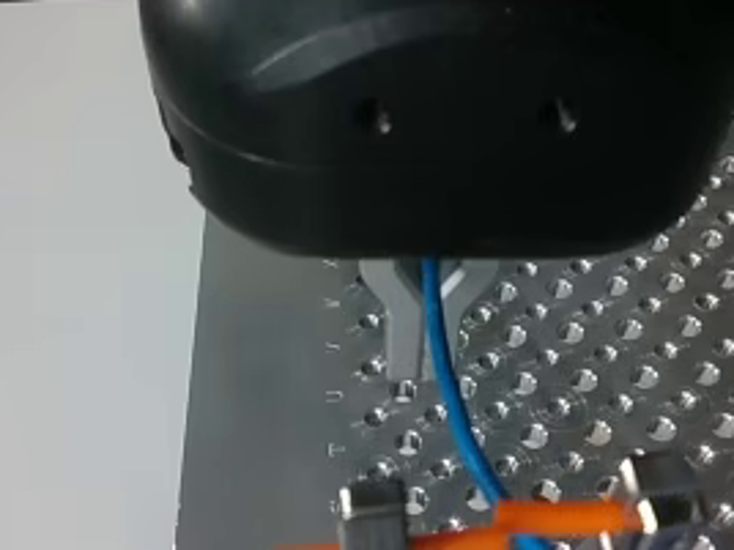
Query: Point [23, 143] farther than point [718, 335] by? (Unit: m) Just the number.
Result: 0.129
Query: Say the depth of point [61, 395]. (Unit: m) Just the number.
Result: 0.316
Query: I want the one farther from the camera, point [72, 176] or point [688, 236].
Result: point [72, 176]
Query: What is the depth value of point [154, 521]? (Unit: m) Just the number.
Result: 0.279
